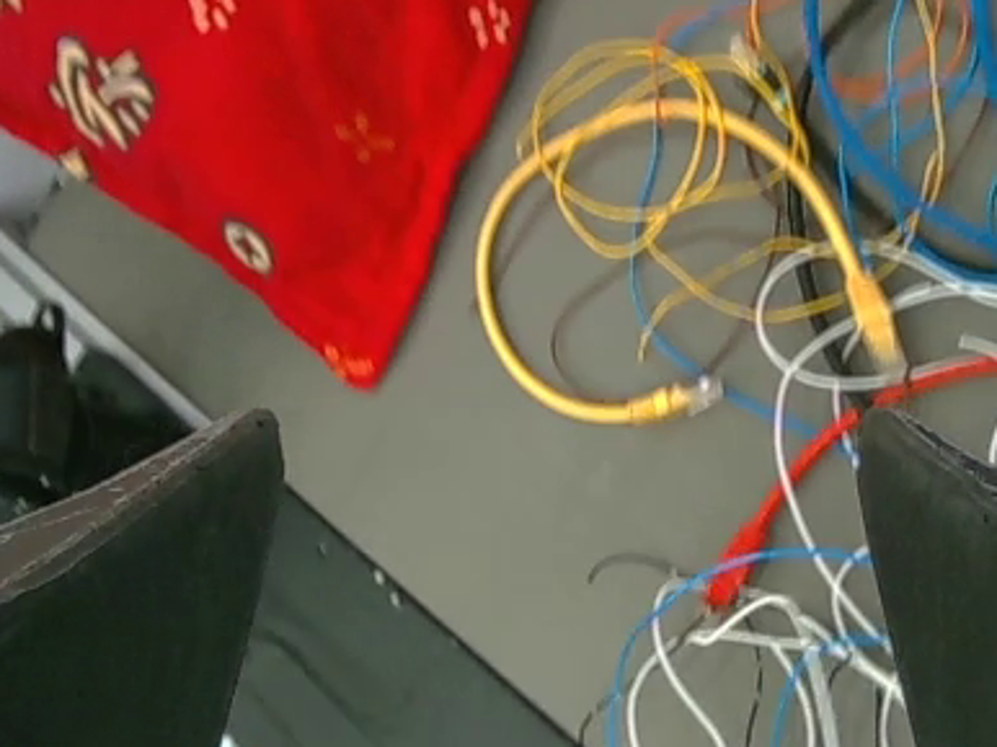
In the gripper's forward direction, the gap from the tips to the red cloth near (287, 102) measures 33 cm.
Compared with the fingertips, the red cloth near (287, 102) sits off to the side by 15 cm left.
